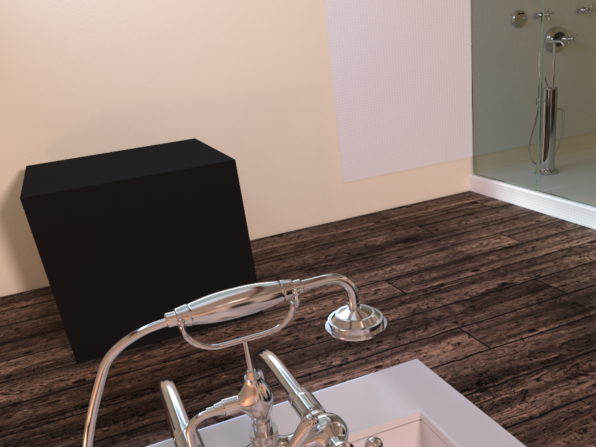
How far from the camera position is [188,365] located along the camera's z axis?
249 centimetres

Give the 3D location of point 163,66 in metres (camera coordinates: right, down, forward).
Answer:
(-0.77, -0.90, 3.46)

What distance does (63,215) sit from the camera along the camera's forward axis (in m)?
2.40

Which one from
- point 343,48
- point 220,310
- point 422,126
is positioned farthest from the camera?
point 422,126

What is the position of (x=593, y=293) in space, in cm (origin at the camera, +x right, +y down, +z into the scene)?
(136, 32, 269)

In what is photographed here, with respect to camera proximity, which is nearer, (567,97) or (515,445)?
(515,445)

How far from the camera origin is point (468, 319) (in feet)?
8.51

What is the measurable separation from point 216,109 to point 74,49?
0.83 metres

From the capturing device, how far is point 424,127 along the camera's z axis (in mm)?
4198

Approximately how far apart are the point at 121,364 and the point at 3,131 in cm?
153

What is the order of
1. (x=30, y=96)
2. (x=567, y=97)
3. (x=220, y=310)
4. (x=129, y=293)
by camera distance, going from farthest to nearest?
1. (x=567, y=97)
2. (x=30, y=96)
3. (x=129, y=293)
4. (x=220, y=310)

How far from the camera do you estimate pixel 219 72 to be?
3584mm

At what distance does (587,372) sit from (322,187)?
2250 millimetres

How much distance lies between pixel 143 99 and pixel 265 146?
31.1 inches

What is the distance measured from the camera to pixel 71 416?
2239 mm

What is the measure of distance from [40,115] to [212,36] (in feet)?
3.47

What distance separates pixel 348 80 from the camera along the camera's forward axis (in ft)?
12.8

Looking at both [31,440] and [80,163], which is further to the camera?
[80,163]

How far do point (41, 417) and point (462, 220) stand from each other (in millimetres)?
2710

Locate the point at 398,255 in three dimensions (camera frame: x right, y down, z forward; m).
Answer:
(0.58, 0.19, 3.40)

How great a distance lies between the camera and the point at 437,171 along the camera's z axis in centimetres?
435

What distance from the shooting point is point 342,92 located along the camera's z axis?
12.8 ft
